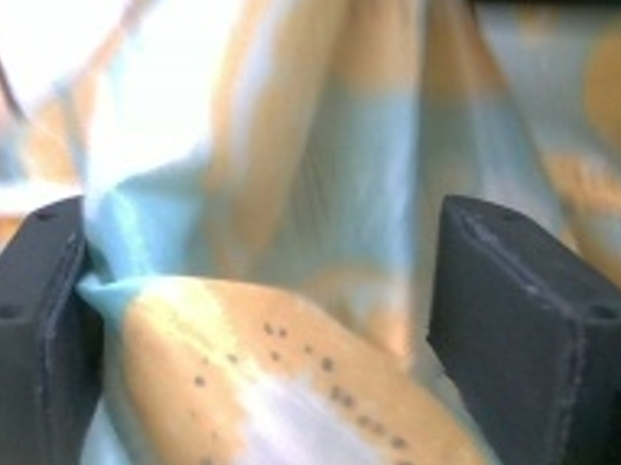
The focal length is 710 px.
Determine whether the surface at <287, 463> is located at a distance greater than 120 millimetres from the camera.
nope
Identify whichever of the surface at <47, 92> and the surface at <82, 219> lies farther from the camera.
the surface at <47, 92>
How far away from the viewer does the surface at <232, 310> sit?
80 millimetres
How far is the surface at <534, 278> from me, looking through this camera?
86 millimetres
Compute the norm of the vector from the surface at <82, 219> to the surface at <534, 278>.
56 millimetres
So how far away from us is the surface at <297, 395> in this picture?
75 millimetres
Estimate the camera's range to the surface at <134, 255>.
86 millimetres
